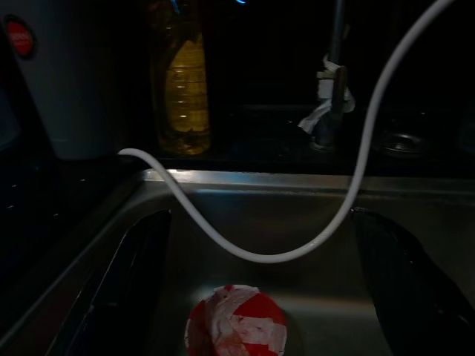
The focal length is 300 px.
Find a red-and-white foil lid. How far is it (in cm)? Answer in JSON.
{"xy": [235, 324], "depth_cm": 41.2}
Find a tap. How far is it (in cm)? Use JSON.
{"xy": [332, 81], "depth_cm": 36.5}
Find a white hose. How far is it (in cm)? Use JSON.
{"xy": [242, 254], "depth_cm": 38.1}
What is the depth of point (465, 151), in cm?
39.1
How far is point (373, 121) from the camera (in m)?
0.339
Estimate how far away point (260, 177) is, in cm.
39.8
